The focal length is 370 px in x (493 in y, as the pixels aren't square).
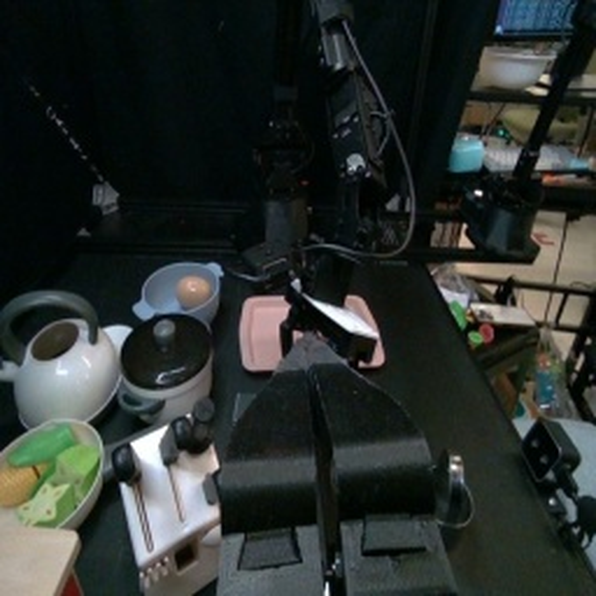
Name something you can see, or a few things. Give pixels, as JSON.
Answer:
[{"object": "plate", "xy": [264, 334]}, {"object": "teapot", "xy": [61, 364]}]

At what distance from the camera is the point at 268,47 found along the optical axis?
86.4 cm
